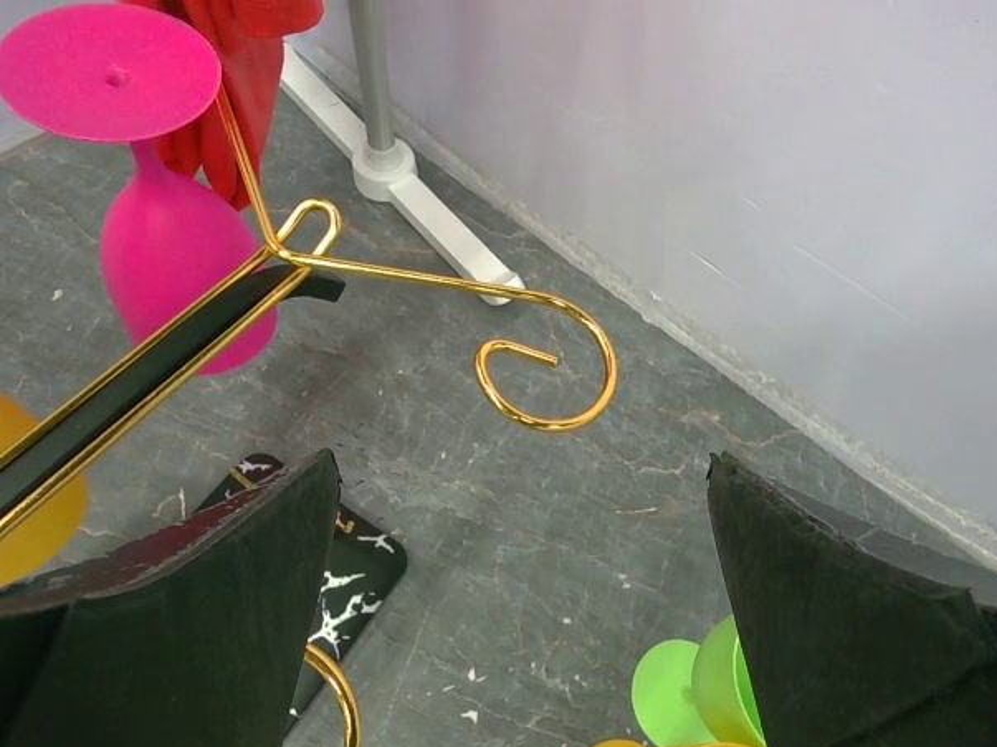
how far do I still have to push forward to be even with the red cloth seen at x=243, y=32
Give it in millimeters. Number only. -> 238
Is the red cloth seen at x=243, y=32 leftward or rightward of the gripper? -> left
